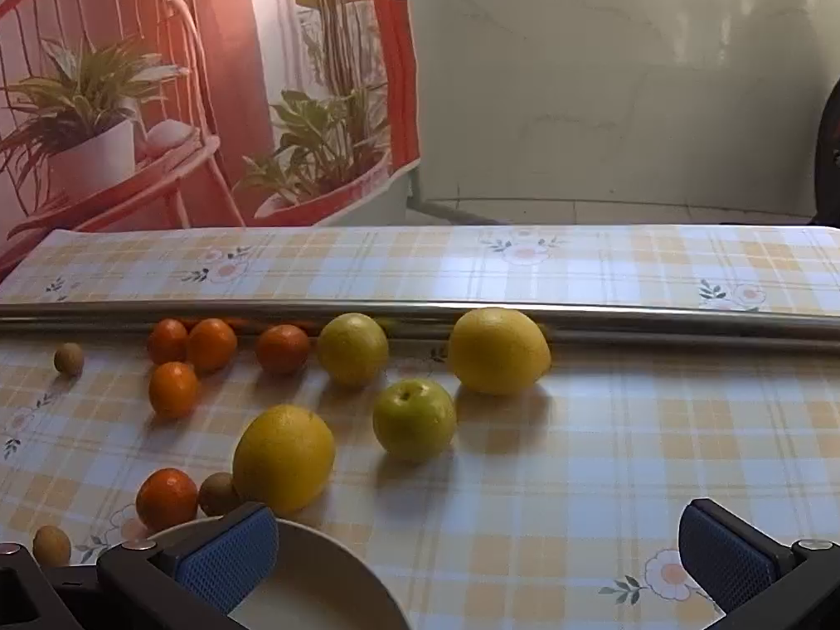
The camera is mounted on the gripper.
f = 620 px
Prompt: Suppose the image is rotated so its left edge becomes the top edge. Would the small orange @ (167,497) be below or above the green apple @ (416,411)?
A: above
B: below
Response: A: above

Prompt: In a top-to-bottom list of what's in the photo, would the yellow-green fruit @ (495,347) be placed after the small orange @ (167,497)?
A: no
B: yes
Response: A: no

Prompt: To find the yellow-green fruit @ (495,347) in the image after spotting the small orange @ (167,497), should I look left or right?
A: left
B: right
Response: B: right

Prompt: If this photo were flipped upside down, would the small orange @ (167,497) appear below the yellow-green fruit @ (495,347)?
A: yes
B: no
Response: B: no

